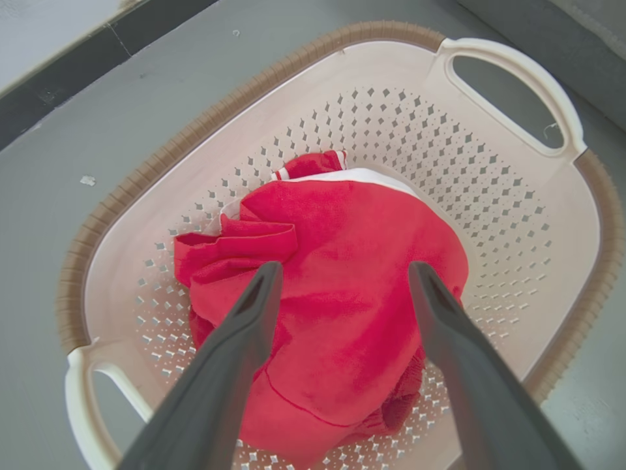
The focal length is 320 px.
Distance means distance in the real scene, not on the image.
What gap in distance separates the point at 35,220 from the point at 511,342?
0.452 meters

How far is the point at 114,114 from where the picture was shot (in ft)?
1.291

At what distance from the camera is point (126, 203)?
196 millimetres

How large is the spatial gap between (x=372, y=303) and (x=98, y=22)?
1.419 ft

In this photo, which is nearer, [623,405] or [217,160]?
[217,160]

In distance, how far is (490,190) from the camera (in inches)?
9.37

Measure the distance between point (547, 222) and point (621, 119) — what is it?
0.636ft

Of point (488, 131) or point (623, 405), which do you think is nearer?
point (488, 131)

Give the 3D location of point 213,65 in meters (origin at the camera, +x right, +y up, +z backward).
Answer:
(-0.124, 0.213, -0.408)

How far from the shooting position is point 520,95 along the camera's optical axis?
14.70 inches

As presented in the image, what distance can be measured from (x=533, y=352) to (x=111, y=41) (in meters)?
0.517

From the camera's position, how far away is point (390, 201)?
207 mm

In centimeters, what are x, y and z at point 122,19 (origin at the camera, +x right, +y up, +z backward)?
(-22.1, 25.1, -38.0)

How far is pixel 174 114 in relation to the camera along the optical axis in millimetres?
389

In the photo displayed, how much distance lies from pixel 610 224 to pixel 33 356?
467 mm

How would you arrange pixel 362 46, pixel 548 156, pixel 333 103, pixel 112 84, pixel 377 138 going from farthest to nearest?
pixel 112 84
pixel 377 138
pixel 333 103
pixel 362 46
pixel 548 156

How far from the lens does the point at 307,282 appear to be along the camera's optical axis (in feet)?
0.658

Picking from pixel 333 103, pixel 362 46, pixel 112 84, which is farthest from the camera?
pixel 112 84

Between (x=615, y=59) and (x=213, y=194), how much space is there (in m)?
0.356

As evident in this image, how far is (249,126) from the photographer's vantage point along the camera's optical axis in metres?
0.224

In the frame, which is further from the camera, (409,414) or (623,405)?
(623,405)

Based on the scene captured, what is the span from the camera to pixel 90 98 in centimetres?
40.1

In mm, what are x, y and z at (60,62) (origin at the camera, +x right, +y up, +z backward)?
(-284, 193, -373)
